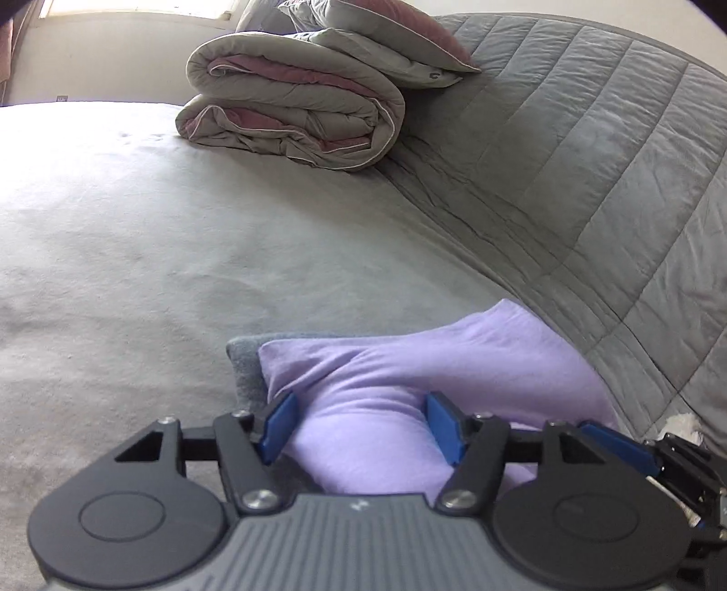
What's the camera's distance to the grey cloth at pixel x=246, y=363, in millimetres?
171 millimetres
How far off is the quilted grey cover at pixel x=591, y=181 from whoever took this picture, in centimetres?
43.1 centimetres
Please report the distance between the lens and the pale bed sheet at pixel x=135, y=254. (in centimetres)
24.4 centimetres
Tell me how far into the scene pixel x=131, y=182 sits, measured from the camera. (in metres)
0.340 metres
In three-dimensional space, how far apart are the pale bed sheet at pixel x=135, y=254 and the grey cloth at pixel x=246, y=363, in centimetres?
17.1 centimetres
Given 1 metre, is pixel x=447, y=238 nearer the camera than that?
yep
